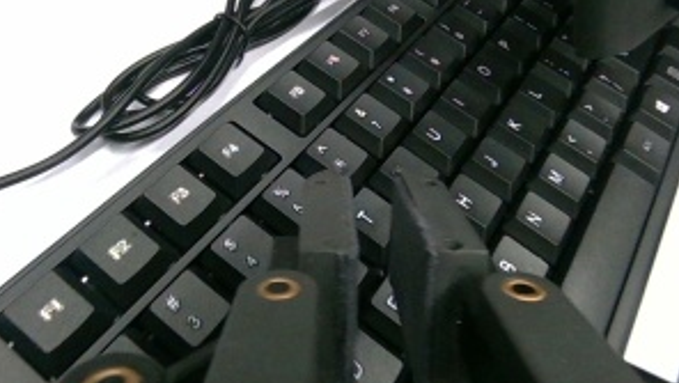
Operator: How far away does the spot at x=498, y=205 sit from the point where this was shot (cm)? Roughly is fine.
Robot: 14 cm
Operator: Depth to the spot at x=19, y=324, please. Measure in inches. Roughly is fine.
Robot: 4 in
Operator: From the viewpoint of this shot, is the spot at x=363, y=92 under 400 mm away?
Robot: Yes
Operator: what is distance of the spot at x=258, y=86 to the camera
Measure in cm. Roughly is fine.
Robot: 15 cm
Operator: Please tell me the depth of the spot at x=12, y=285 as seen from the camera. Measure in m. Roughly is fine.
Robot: 0.11 m
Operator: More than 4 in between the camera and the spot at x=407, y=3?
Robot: Yes
